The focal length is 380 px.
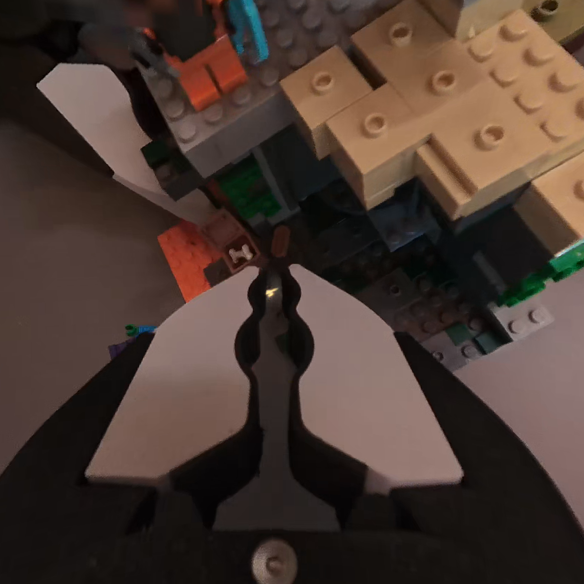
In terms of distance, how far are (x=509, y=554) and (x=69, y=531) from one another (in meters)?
0.063

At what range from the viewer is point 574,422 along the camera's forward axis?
0.489ft

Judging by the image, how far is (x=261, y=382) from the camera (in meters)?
0.176

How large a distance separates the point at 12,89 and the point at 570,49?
0.179 metres

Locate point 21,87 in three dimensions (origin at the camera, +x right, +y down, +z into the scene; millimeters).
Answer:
(-103, -77, 141)

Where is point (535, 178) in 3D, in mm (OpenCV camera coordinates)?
(50, -23, 82)

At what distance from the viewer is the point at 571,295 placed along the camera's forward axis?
0.522 feet

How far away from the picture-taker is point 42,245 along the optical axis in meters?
0.221

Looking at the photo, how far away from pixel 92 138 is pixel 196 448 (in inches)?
5.39

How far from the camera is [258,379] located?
0.177m

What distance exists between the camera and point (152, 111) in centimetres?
16.7

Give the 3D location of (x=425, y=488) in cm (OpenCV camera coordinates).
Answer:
(2.1, 3.2, 6.3)

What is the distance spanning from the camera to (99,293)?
205 mm

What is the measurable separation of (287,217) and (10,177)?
0.638 ft

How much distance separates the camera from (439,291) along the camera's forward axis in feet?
0.514

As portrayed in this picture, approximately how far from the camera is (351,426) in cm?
7.2
